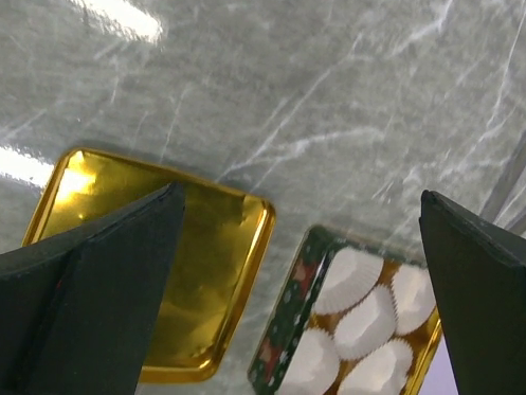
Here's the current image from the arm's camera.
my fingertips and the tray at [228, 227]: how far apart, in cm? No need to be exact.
23

